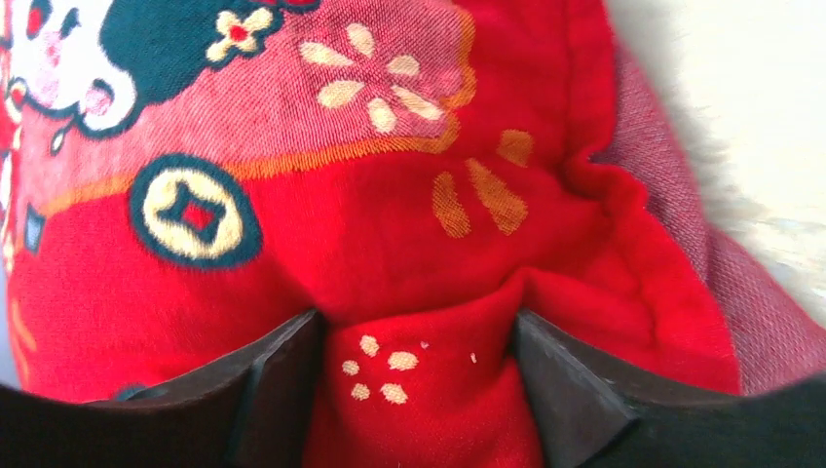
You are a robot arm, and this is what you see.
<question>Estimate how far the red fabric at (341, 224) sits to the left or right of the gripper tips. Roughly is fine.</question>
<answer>Left: 2 centimeters</answer>
